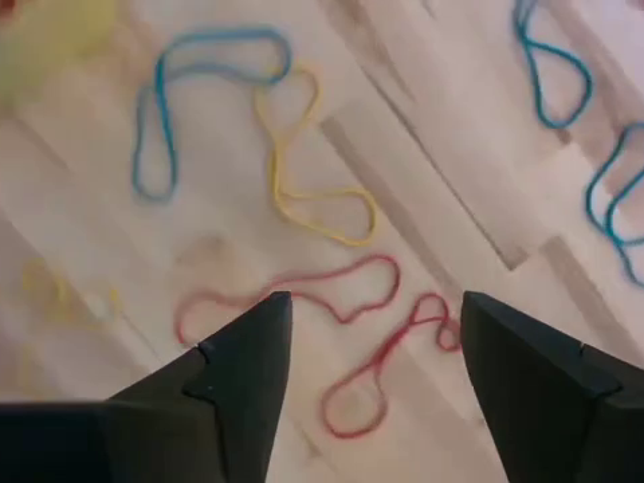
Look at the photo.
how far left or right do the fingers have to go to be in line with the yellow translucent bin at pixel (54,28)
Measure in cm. left: 17.5 cm
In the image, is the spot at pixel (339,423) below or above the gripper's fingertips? below
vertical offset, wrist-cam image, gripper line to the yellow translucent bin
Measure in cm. up: 8.3 cm
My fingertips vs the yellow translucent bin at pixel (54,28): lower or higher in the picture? lower
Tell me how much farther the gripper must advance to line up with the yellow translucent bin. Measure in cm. about 17.6 cm
